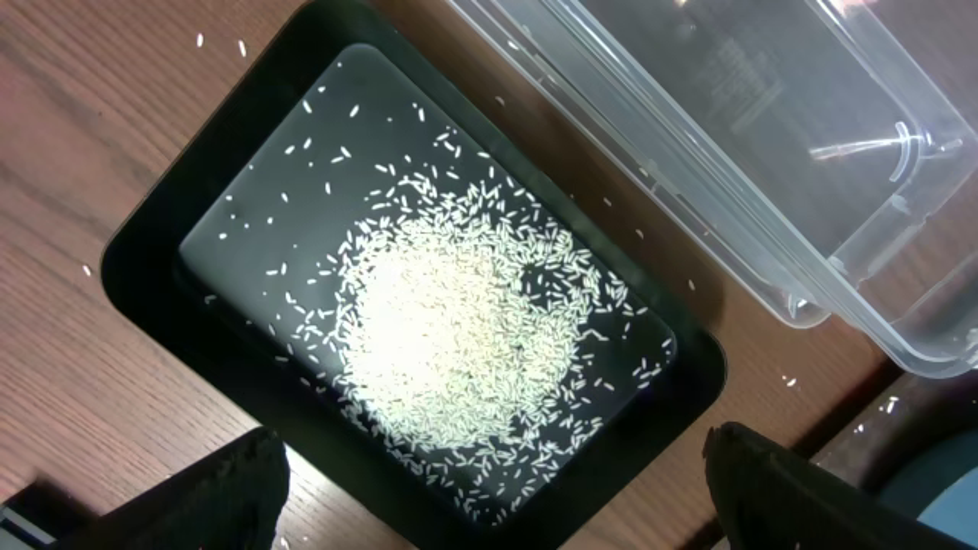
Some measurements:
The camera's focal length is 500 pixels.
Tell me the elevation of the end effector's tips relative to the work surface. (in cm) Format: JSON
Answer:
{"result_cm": 18.5}
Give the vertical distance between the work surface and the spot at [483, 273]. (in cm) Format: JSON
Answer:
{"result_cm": 0.0}
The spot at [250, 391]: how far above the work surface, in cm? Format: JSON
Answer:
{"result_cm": 1.8}
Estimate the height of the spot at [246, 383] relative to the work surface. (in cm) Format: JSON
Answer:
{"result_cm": 1.6}
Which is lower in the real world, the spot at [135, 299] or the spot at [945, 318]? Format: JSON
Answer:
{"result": "spot at [135, 299]"}
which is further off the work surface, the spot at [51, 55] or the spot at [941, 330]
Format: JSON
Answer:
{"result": "spot at [941, 330]"}
